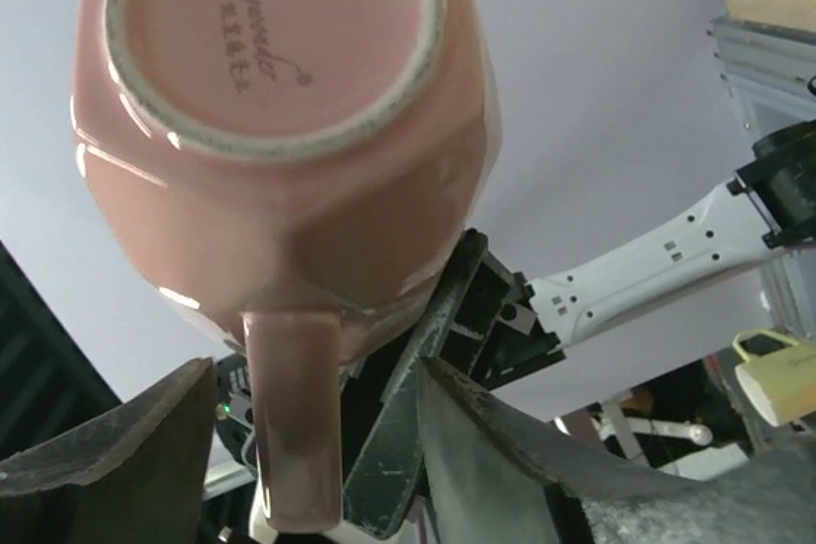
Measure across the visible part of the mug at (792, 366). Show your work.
True size ≈ 10.8 cm
Opposite edges: (778, 332), (812, 411)
Size in the image = √((812 - 778)² + (411 - 332)²) = 86 px
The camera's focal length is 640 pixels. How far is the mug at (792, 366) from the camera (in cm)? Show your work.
Depth = focal length · true size / size in the image = 640 · 10.8 / 86 = 80.4 cm
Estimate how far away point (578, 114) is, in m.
0.770
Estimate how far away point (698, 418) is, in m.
1.580
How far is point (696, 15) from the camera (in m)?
0.722
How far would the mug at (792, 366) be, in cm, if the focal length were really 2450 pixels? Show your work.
Depth = focal length · true size / size in the image = 2450 · 10.8 / 86 = 307.7 cm
